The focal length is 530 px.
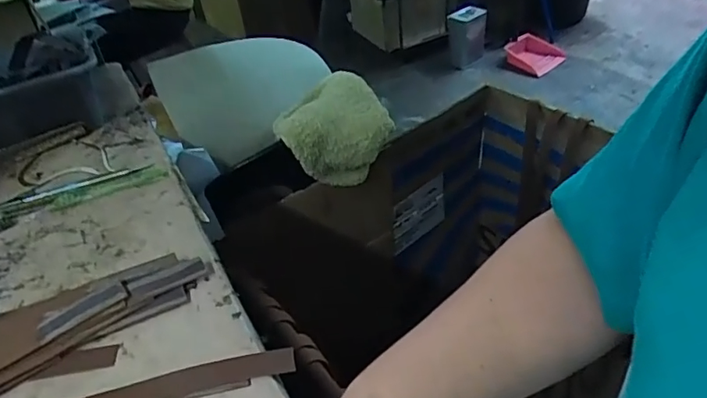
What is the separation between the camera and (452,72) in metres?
2.291

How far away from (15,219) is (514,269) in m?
0.487

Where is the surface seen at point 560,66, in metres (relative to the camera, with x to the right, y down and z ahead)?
(0.888, -0.567, 2.275)

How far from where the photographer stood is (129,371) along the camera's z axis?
15.21 inches

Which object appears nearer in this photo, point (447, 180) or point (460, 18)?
point (447, 180)

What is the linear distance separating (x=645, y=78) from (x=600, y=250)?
7.191 feet

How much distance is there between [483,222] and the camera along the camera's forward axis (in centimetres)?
116.0

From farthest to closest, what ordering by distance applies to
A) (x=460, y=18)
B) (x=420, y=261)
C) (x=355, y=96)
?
(x=460, y=18)
(x=420, y=261)
(x=355, y=96)

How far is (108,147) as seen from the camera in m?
0.621

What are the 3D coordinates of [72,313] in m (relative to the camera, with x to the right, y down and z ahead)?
(-0.217, 0.088, 0.409)

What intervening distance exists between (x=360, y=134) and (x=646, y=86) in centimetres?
182.6

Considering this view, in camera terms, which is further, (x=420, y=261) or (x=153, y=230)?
(x=420, y=261)

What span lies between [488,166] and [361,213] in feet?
1.084

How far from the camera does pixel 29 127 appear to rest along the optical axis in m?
0.633

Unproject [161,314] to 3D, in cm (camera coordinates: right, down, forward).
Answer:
(-15.3, 9.2, 42.1)

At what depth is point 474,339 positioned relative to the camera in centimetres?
29.8

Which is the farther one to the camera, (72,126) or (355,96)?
(355,96)

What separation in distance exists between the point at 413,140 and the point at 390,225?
177 mm

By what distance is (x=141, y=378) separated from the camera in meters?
0.381

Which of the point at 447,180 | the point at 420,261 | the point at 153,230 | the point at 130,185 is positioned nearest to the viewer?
the point at 153,230

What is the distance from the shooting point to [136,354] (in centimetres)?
39.8

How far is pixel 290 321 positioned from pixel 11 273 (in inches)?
11.51

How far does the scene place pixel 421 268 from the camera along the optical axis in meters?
1.198
